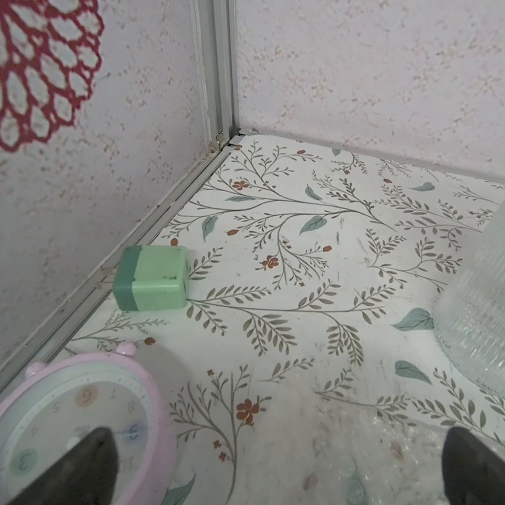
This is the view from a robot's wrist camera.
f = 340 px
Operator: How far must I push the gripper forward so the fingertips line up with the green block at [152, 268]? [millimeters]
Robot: approx. 140 mm
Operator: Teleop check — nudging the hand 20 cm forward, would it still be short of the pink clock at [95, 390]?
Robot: no
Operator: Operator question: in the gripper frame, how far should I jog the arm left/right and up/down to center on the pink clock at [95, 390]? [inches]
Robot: left: 3.9 in / down: 2.1 in
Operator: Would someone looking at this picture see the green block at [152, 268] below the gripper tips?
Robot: no
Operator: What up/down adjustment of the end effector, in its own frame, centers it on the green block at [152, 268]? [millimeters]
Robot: down: 28 mm
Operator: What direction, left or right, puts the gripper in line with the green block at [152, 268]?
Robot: left
